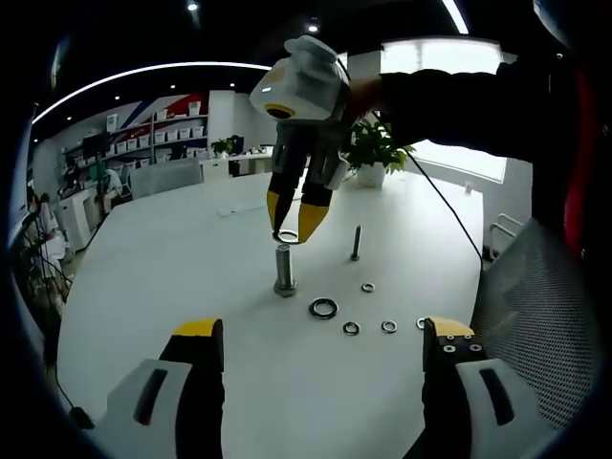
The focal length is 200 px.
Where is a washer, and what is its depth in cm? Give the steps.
Location: (317, 301)
Opposite edges: (309, 308), (338, 308)
Span in pixels = 338 − 309 = 29 px
Real span ≈ 3.5 cm
Depth = focal length × real span / span in pixels = 200 × 3.5 / 29 = 24.1 cm
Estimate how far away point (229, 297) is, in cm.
23.9
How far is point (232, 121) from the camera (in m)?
4.45
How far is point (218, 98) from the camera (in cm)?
387.6
